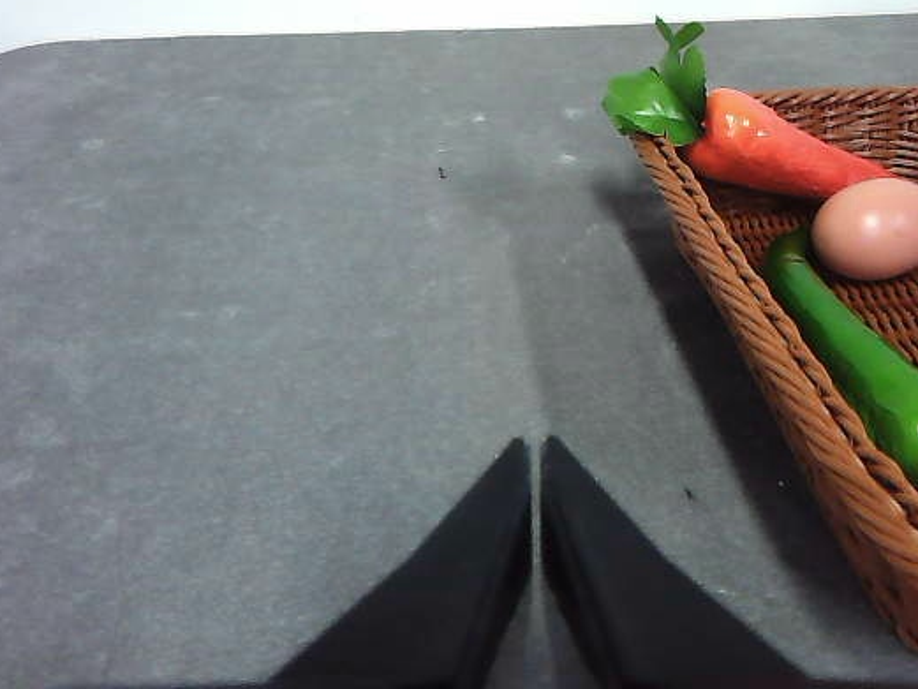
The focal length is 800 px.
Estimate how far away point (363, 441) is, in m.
0.301
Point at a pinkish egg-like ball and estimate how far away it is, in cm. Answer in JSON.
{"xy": [878, 229], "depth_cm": 34.0}
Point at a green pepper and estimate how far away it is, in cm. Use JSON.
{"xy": [917, 423], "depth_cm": 24.8}
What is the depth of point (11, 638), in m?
0.233
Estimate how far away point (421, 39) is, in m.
0.721
